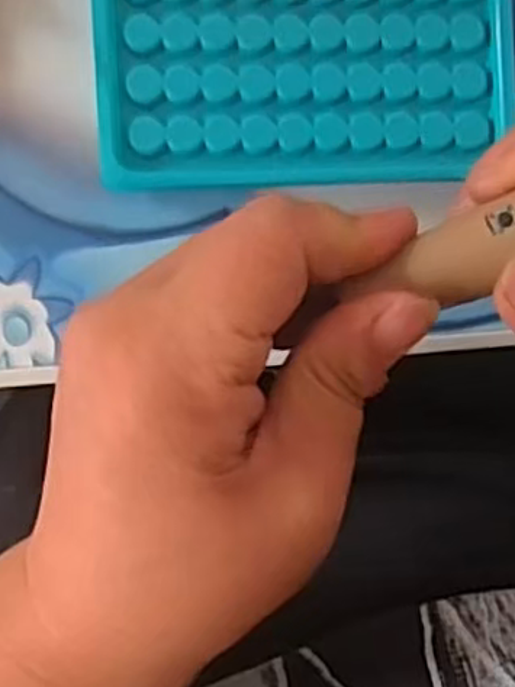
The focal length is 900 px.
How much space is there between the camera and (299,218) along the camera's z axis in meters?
0.19

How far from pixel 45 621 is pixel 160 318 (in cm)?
7.6

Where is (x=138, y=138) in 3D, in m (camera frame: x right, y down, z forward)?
(-0.037, -0.063, 0.276)

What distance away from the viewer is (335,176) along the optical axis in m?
0.29

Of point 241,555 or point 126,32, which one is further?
point 126,32

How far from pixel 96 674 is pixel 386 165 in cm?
17.4

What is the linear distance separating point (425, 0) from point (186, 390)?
0.17 m

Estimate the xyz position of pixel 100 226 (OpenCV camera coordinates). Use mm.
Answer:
(-50, -37, 288)

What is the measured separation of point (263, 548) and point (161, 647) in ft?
0.10

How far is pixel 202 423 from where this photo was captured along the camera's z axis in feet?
0.59

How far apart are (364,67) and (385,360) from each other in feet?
0.40

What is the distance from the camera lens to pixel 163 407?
17.9 centimetres

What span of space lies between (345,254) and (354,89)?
0.351ft

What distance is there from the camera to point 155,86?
10.87 inches

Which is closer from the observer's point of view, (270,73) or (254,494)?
(254,494)

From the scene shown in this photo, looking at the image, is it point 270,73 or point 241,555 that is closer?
point 241,555

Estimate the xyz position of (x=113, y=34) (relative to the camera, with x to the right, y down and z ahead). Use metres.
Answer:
(-0.044, -0.095, 0.274)

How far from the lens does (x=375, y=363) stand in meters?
0.20

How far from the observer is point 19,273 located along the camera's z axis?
0.29 m

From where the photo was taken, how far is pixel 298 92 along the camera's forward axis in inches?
11.09

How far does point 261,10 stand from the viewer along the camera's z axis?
0.28 meters
